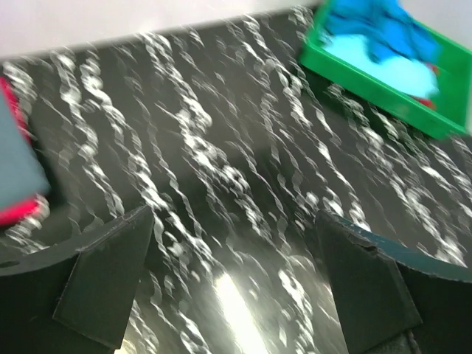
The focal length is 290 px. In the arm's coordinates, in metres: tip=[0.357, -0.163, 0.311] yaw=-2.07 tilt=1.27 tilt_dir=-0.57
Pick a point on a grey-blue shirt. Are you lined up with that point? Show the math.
Grey-blue shirt: at (16, 168)
Spot straight below the gripper: (187, 269)
Gap right in the picture ≈ -0.226 m
Gap up in the picture ≈ 0.108 m
Picture right, in the arm's axes = (cos(yaw), sin(yaw)) = (cos(-2.07), sin(-2.07)) = (-0.479, -0.878)
Picture up, in the arm's axes = (-sin(yaw), cos(yaw)) = (0.878, -0.479)
Move = gap right × picture right + gap up × picture up = -0.226 × (-0.479, -0.878) + 0.108 × (0.878, -0.479) = (0.203, 0.147) m
Goal = tip + move = (0.357, -0.163) + (0.203, 0.147) = (0.560, -0.016) m
Distance to move = √(0.203² + 0.147²) = 0.251 m
Lined up (within 0.02 m)? 0.251 ≥ 0.02, so no
